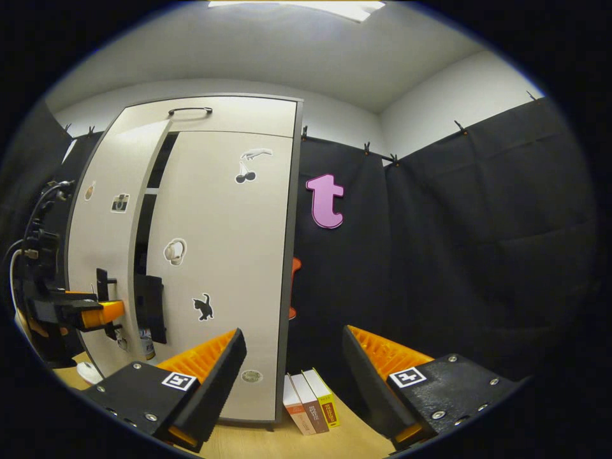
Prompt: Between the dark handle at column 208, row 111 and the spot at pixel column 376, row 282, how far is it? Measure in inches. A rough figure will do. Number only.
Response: 46

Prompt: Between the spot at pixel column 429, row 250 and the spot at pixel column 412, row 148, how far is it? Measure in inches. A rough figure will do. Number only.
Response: 45

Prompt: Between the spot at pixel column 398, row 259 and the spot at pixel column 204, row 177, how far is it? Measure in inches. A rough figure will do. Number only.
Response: 44

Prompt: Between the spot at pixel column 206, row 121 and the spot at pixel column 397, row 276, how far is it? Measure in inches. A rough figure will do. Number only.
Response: 48

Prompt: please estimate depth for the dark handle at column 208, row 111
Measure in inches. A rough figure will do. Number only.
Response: 14

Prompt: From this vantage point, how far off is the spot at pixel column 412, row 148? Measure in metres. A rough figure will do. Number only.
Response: 1.51

